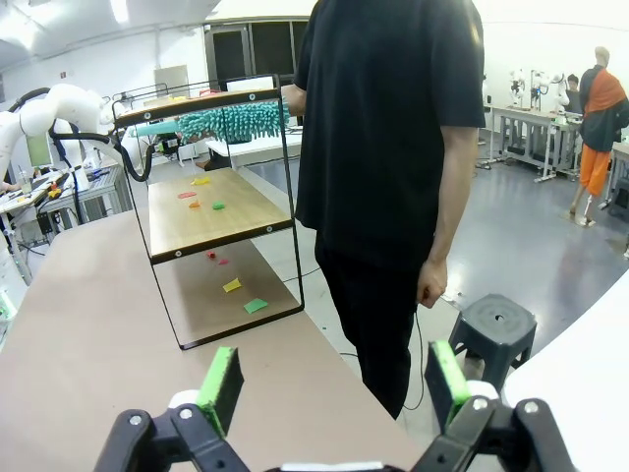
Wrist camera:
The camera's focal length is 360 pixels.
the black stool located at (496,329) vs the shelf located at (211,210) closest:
The shelf
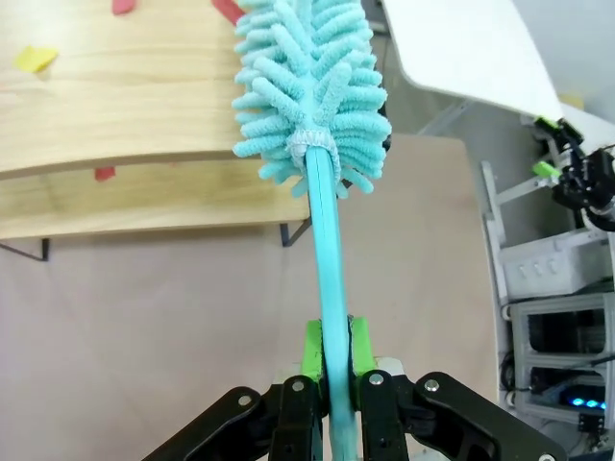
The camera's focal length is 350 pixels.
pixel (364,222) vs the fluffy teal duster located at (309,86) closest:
The fluffy teal duster located at (309,86)
